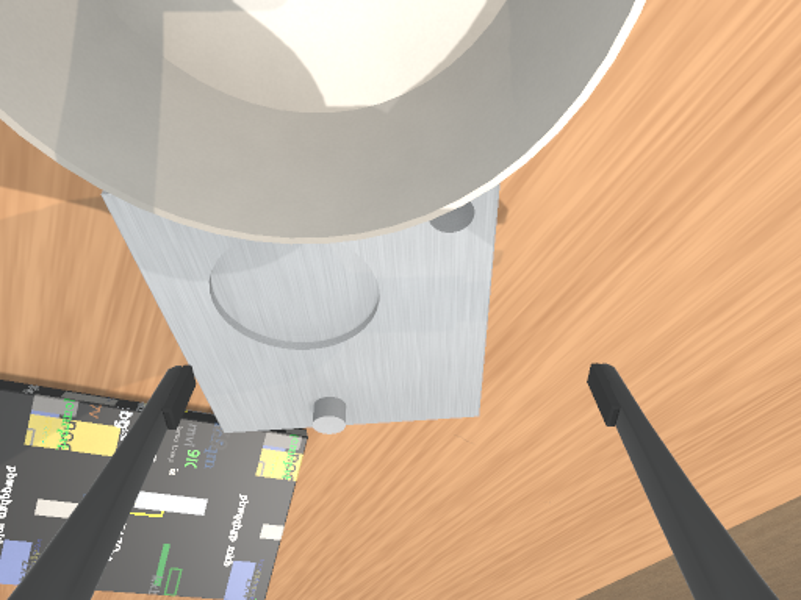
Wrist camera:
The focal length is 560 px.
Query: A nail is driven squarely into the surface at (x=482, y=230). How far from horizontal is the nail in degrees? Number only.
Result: 90
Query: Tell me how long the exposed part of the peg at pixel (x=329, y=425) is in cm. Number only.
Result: 0.8
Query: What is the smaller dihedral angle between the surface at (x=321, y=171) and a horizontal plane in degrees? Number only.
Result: 84
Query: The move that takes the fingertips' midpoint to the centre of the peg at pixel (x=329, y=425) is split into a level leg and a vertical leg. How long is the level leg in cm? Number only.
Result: 7.5
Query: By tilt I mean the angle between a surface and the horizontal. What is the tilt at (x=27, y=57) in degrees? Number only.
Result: 87
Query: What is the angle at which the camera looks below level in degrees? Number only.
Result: 44
